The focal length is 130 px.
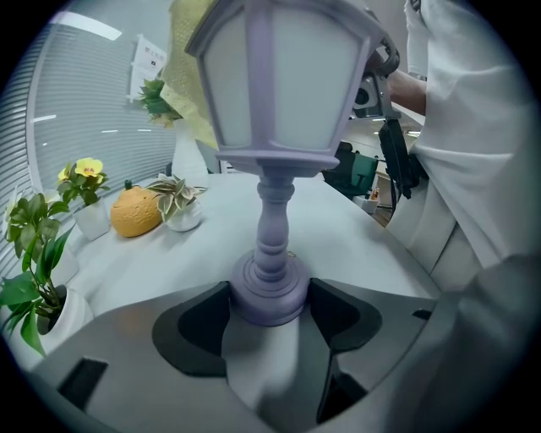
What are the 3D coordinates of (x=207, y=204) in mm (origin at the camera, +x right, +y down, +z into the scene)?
(-144, -30, 271)

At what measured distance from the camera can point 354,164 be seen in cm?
165.0

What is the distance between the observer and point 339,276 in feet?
0.403

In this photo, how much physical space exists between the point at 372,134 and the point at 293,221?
15.044ft

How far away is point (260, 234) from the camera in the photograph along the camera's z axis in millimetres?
65

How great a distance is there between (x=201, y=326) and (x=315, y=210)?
26.5cm

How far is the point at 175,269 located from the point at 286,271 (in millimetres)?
126

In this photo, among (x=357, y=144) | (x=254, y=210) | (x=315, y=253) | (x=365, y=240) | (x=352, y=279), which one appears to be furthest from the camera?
(x=357, y=144)

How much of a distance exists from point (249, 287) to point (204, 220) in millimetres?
176

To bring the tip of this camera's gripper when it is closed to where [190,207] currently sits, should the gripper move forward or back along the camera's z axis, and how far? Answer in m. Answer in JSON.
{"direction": "forward", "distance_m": 0.055}

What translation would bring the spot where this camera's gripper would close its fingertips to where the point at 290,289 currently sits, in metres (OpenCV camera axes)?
(0.005, -0.005, -0.033)

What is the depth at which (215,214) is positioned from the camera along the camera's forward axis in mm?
232

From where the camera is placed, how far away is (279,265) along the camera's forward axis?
0.233 ft

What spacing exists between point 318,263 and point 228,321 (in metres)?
0.111

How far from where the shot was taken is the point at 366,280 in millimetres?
116

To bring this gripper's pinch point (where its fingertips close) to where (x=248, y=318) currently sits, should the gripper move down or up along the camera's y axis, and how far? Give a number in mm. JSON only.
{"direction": "down", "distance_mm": 22}

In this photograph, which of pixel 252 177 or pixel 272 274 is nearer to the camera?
pixel 272 274

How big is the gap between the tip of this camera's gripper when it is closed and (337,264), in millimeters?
78

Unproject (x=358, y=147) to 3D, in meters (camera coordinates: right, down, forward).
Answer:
(2.616, -2.081, 3.072)

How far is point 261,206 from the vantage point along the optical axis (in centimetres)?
26.8

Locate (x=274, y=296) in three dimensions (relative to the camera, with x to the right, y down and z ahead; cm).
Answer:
(0.2, 5.0, 7.4)

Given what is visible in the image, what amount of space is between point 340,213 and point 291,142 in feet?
0.861

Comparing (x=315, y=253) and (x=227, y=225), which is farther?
(x=227, y=225)

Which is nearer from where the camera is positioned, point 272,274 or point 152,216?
point 272,274

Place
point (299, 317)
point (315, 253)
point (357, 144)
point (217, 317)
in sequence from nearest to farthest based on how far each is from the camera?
point (217, 317), point (299, 317), point (315, 253), point (357, 144)

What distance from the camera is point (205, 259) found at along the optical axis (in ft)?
0.451

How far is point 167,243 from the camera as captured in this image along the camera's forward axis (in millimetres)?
153
